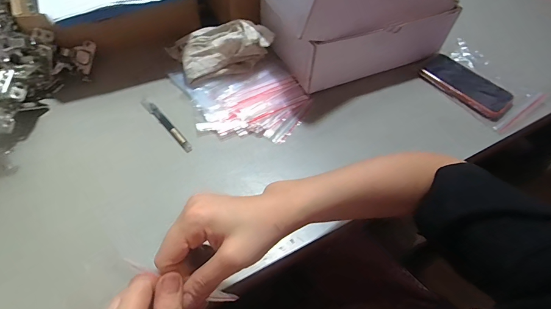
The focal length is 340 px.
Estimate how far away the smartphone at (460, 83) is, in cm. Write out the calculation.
Edges: (426, 62), (508, 110)
Actual span across the line of sight: about 17.9 cm
Apparent span = sqrt((508 - 426)^2 + (110 - 62)^2) = 95 px
Distance from the camera = focal length * actual span / apparent span = 340 * 17.9 / 95 = 64.1 cm
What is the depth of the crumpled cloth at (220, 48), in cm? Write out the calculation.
Edges: (173, 58), (274, 33)
Actual span across the line of sight: about 18.2 cm
Apparent span = sqrt((274 - 173)^2 + (58 - 33)^2) = 104 px
Distance from the camera = focal length * actual span / apparent span = 340 * 18.2 / 104 = 59.5 cm
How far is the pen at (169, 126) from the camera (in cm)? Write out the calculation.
Edges: (144, 100), (191, 150)
Actual span across the line of sight: about 11.0 cm
Apparent span = sqrt((191 - 144)^2 + (150 - 100)^2) = 69 px
Distance from the camera = focal length * actual span / apparent span = 340 * 11.0 / 69 = 54.2 cm
